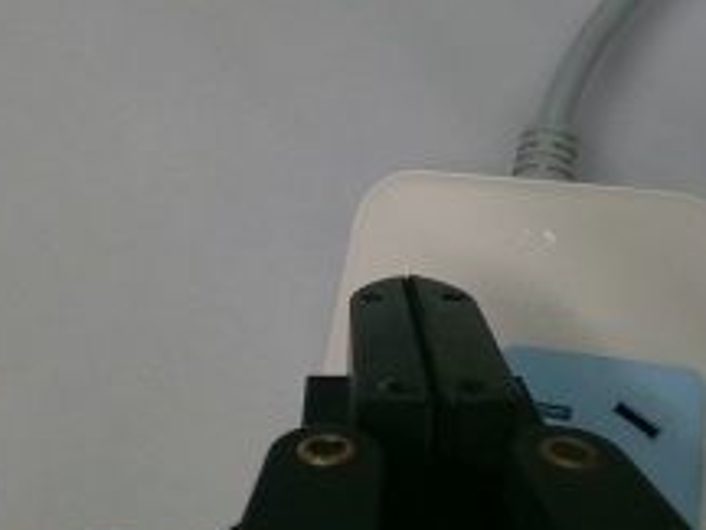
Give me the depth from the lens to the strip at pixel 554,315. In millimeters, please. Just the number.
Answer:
125
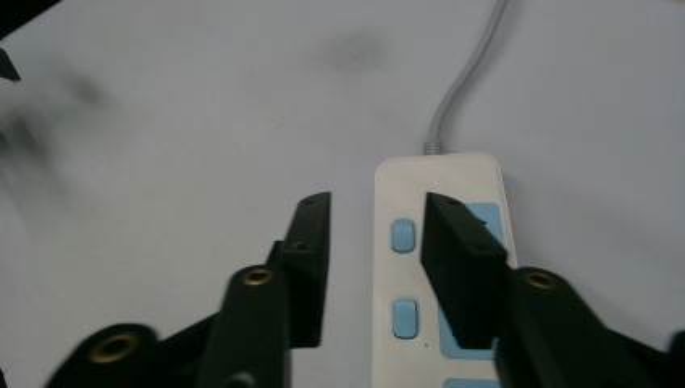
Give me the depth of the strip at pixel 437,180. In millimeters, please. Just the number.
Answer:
195
